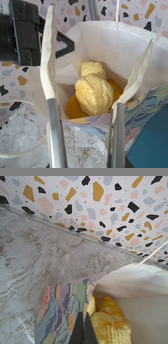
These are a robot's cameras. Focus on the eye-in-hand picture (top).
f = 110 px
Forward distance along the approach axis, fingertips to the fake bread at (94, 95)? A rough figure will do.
about 5 in
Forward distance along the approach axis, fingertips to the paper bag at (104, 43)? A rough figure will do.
about 7 in
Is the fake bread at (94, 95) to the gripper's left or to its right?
right
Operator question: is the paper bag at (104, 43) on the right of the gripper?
yep
